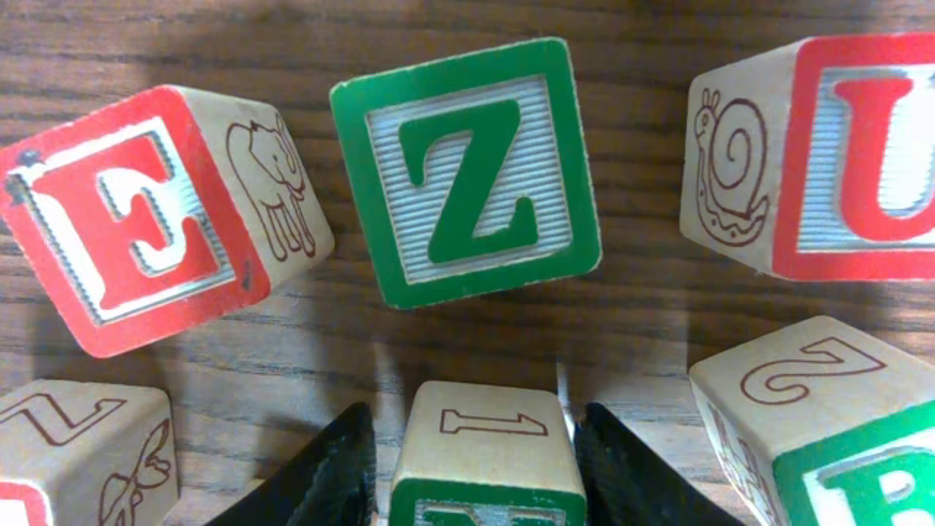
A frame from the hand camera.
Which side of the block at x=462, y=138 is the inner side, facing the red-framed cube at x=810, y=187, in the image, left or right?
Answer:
Right.
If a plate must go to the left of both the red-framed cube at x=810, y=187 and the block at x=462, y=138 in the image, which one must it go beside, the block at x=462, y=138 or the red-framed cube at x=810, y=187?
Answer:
The block.
